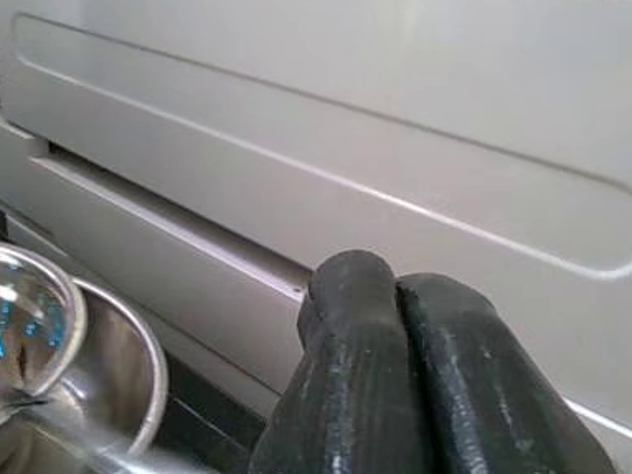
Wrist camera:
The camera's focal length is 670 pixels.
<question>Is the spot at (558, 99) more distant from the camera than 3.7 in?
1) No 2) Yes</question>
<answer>2</answer>
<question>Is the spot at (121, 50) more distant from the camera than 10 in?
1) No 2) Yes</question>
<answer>2</answer>
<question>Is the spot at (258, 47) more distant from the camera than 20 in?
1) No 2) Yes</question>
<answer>1</answer>
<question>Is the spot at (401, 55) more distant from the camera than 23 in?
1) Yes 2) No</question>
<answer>2</answer>
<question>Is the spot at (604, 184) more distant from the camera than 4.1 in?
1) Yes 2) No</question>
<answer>1</answer>
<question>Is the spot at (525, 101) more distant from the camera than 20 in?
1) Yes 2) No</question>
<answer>2</answer>
